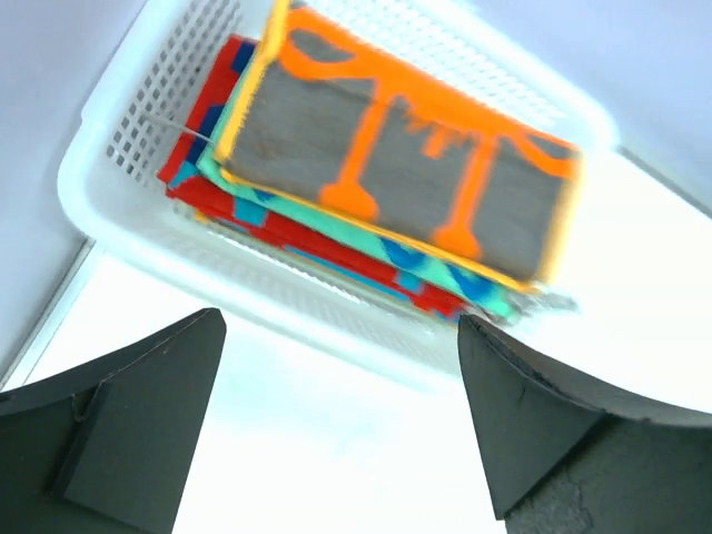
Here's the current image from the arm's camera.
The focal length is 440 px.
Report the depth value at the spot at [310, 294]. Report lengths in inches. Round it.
Roughly 14 in
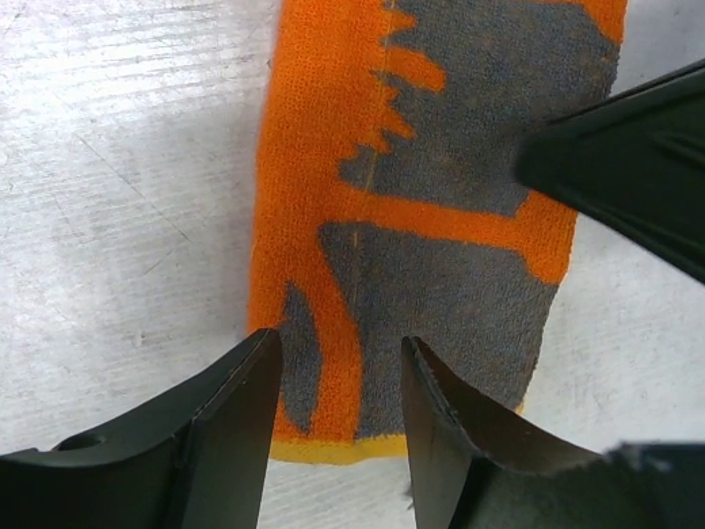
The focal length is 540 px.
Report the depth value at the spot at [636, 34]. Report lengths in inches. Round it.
Roughly 9 in
